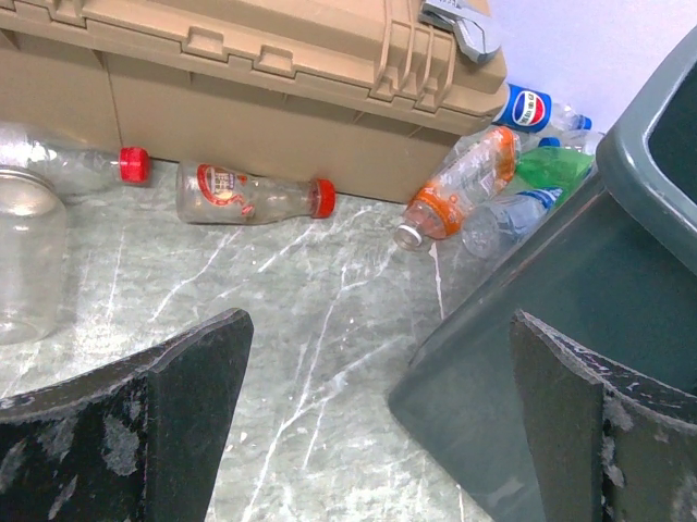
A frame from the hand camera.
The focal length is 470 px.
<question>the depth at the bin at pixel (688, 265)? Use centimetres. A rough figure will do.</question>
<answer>15 centimetres</answer>
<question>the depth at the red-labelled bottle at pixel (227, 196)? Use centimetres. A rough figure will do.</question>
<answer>42 centimetres</answer>
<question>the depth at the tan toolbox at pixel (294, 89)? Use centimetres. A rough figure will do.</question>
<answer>37 centimetres</answer>
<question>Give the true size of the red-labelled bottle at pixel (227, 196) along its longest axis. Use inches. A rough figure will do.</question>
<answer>6 inches</answer>
